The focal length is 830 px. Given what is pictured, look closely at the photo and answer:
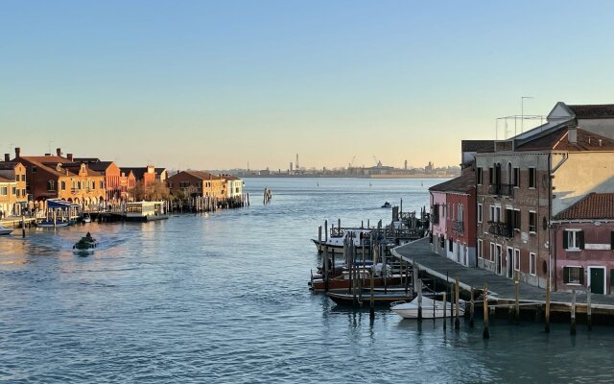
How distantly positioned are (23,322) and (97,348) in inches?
279

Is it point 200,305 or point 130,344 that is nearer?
point 130,344

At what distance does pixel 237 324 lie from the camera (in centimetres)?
3881

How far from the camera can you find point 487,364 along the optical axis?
31.3m

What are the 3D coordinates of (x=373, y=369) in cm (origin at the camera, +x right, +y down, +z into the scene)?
(247, 656, 3095)

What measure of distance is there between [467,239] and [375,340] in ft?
46.0

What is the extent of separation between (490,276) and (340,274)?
408 inches

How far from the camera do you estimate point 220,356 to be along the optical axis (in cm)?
3281

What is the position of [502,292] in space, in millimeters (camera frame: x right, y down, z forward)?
(8947, 4594, 38250)

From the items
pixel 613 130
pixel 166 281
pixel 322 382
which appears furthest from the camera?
pixel 166 281

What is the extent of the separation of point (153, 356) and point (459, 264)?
71.5ft

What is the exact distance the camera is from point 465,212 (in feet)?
158

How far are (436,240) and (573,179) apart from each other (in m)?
17.4

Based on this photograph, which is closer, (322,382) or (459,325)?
(322,382)

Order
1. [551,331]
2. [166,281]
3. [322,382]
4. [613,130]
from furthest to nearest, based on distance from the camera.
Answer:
[166,281]
[613,130]
[551,331]
[322,382]

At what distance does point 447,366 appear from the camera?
31203mm

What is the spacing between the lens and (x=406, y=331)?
3706cm

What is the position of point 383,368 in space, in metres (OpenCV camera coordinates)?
(2.84, 6.56, 31.12)

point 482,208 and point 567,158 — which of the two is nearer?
point 567,158

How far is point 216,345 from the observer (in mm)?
34750

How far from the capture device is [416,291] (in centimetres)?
4088

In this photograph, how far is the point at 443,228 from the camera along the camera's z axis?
52.8 metres

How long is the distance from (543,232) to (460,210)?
442 inches
